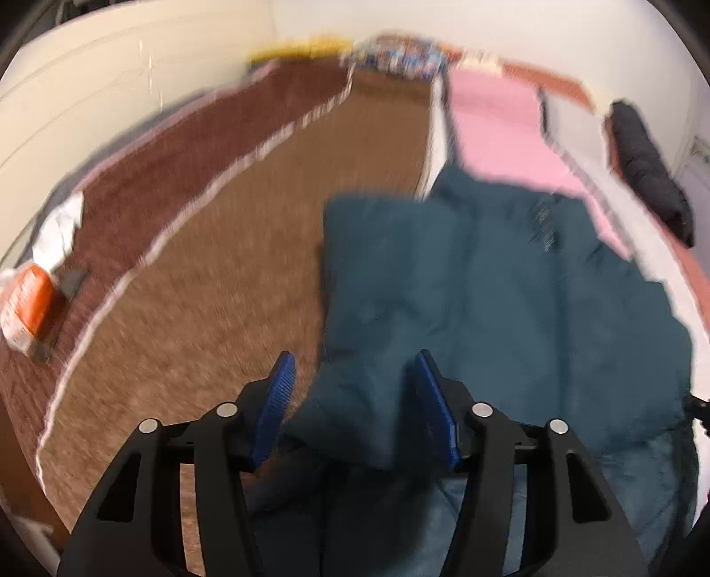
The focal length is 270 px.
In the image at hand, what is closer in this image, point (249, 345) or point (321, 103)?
point (249, 345)

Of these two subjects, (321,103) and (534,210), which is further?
(321,103)

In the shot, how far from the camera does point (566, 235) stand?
0.244 m

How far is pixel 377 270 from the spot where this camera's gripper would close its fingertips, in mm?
62

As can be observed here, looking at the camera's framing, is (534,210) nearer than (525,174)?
Yes

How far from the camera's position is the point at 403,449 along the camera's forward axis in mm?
105

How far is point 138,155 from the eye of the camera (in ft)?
1.262

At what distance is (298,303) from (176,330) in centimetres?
11.2

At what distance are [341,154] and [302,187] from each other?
0.385ft

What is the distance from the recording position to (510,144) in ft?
1.705

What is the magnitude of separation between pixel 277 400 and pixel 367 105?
774 mm

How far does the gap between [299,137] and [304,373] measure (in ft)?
1.428

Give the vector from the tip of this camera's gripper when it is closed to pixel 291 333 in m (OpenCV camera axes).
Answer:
(-0.048, 0.000, 0.078)

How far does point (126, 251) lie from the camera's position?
0.258m

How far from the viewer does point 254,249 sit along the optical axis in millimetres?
261

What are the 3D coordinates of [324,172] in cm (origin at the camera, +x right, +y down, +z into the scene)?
(-4.1, -16.4, 35.9)

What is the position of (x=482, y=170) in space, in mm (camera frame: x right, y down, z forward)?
(209, -194, 385)

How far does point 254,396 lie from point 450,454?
0.063 metres

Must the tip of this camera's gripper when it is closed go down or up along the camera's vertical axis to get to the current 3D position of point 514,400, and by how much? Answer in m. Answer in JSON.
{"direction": "down", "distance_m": 0.030}

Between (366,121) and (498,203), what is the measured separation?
0.410 m

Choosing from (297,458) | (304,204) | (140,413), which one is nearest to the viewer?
(297,458)

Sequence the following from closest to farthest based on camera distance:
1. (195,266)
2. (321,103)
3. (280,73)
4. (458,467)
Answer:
(458,467) → (195,266) → (321,103) → (280,73)

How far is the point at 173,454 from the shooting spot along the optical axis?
5.8 centimetres

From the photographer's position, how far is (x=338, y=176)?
35.1cm

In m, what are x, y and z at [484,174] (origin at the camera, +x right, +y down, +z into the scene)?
(0.208, -0.182, 0.375)

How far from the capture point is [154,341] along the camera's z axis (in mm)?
191

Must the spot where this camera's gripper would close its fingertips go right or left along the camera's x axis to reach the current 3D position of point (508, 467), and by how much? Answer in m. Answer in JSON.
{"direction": "right", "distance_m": 0.038}
